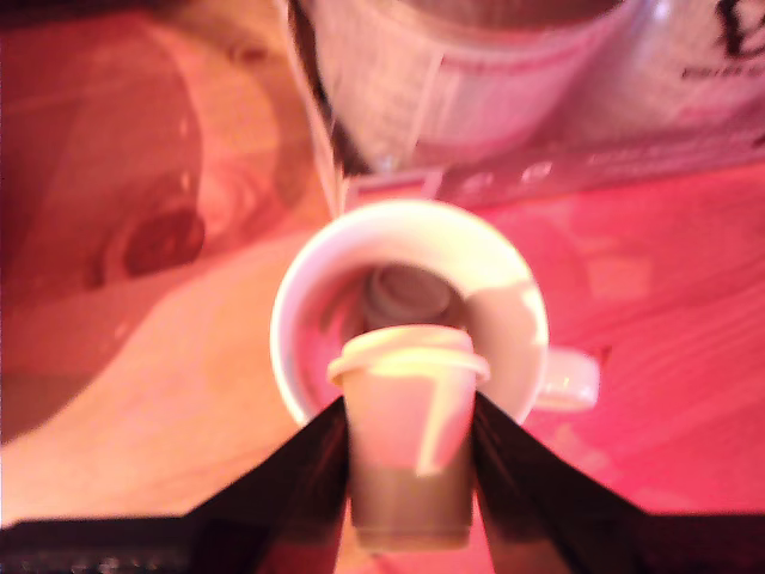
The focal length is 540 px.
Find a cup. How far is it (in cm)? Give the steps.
Location: (408, 379)
Endpoints: (408, 325), (408, 549)
Apparent size = 549 - 325 = 224 px
Real size ≈ 4.2 cm
Depth = focal length * real size / apparent size = 540 * 4.2 / 224 = 10.1 cm
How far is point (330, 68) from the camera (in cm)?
18.8
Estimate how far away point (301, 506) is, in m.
0.084
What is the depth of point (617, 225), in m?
0.264
